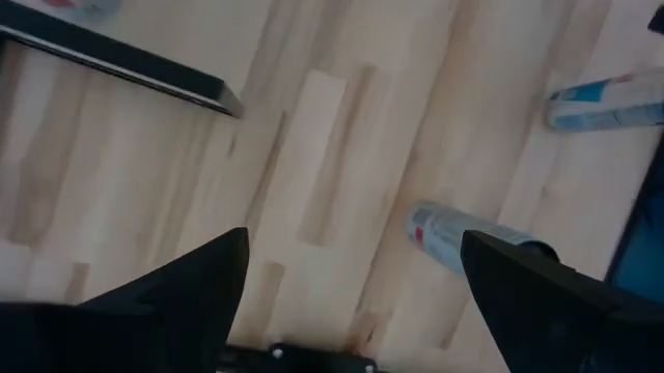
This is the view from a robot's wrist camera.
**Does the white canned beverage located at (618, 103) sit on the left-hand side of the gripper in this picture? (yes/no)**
no

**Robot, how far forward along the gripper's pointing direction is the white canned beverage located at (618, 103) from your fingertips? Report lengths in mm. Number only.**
241

